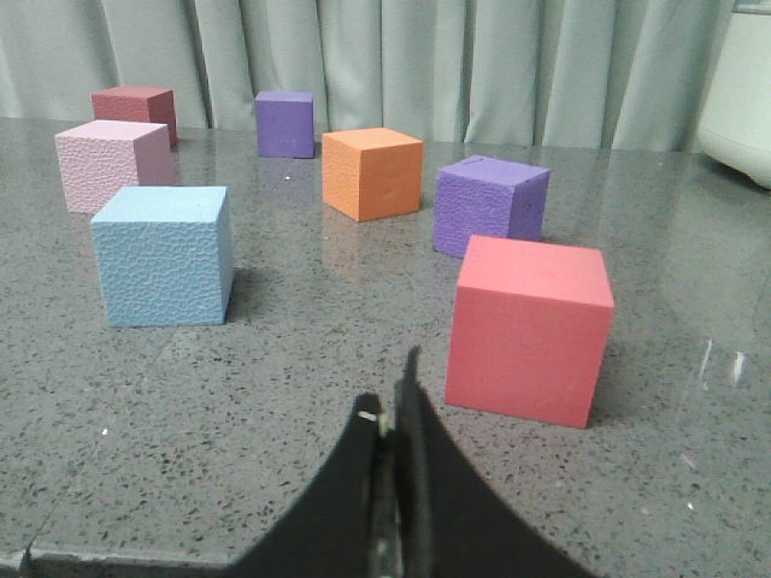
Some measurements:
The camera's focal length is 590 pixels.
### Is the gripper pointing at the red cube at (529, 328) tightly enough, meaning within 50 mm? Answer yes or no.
no

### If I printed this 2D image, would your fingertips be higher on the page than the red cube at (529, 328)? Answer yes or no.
no

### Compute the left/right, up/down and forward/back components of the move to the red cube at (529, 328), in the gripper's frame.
right 56 mm / down 33 mm / forward 120 mm

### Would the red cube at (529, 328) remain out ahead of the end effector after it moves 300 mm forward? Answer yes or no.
no

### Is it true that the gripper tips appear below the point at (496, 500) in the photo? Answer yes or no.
no

